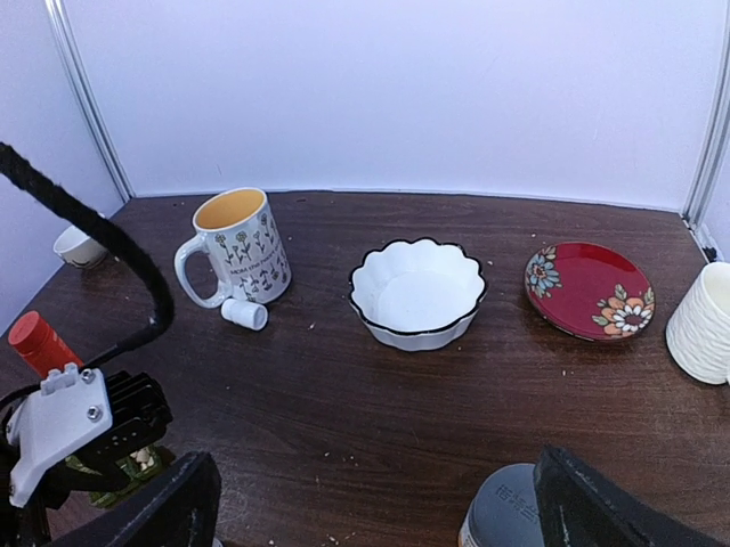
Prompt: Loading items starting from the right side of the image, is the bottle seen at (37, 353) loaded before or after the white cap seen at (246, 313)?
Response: after

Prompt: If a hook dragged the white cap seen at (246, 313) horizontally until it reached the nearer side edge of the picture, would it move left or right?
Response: left

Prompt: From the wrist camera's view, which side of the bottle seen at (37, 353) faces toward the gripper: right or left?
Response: right

